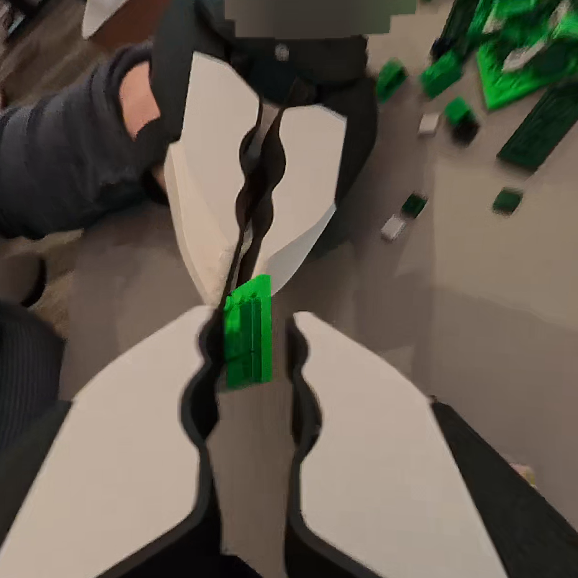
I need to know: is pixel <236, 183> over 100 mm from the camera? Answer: yes
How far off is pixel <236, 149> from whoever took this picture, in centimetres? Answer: 17.9 cm
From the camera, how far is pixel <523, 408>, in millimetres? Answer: 177 mm
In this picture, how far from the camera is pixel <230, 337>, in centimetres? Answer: 15.0 cm
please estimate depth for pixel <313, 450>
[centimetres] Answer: 8.1 cm
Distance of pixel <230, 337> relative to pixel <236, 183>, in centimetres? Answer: 5.5 cm
